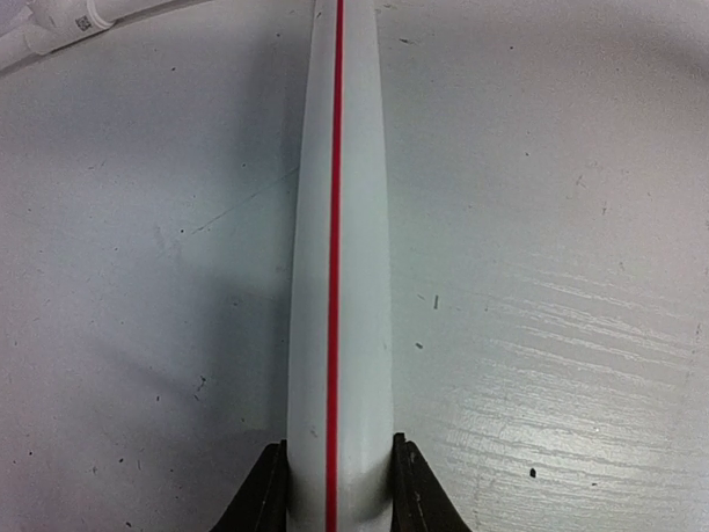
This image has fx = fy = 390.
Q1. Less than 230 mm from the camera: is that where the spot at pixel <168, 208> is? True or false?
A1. True

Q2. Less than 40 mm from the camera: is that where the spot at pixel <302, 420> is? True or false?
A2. False

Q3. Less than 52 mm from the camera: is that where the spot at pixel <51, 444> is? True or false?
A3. False

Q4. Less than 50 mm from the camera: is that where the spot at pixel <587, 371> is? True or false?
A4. False

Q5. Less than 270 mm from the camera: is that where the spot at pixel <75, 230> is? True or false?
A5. True

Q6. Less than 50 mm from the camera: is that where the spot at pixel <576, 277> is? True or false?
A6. False

